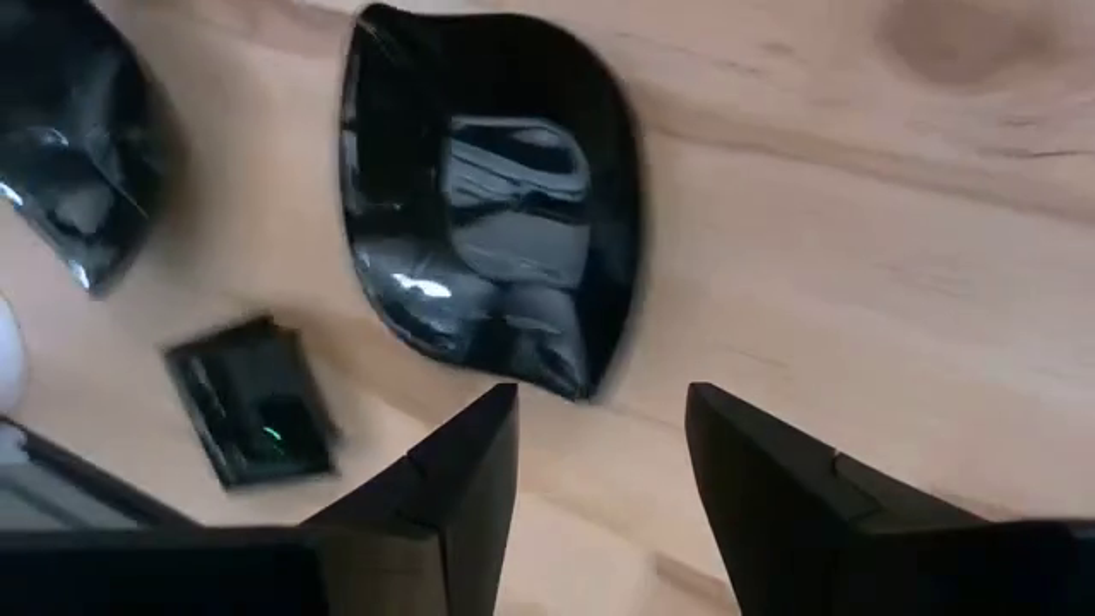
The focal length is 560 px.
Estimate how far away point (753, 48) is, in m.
0.127
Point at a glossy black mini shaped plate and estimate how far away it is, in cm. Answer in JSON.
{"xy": [491, 195], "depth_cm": 13.0}
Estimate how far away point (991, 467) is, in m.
0.134
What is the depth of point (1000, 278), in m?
0.123
